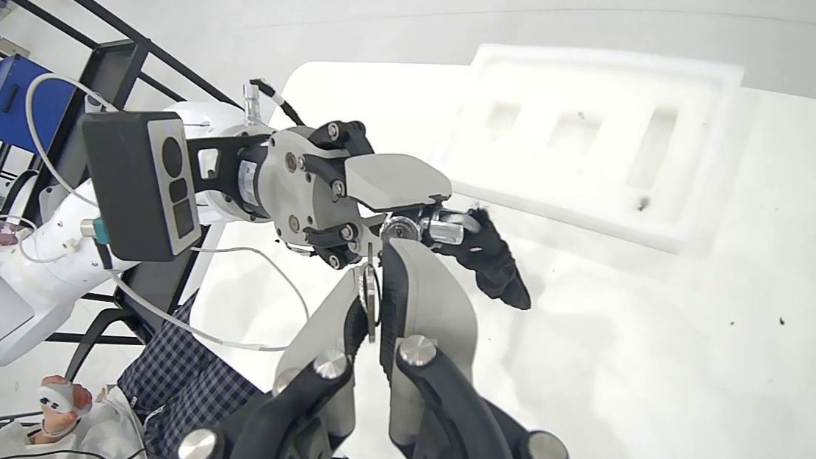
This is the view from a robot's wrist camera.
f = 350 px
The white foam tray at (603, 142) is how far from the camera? roughly 39.1 cm
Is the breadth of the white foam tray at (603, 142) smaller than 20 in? yep
